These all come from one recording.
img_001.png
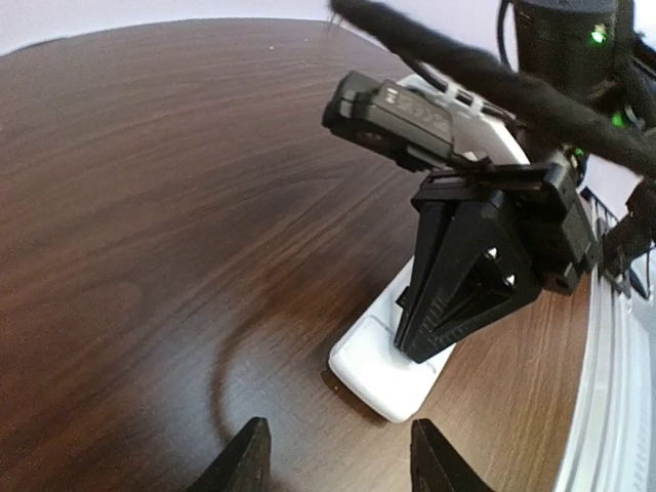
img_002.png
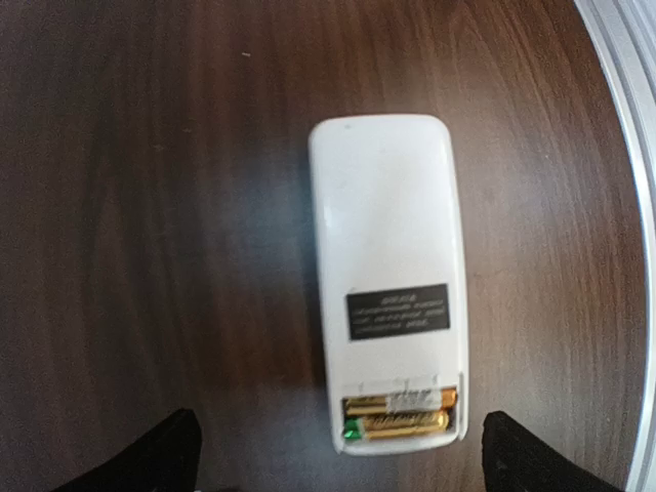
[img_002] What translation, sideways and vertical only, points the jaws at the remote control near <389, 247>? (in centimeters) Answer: right: 2, up: 4
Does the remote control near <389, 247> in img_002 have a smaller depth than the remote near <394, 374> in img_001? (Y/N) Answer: Y.
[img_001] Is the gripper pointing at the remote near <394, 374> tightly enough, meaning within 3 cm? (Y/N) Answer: N.
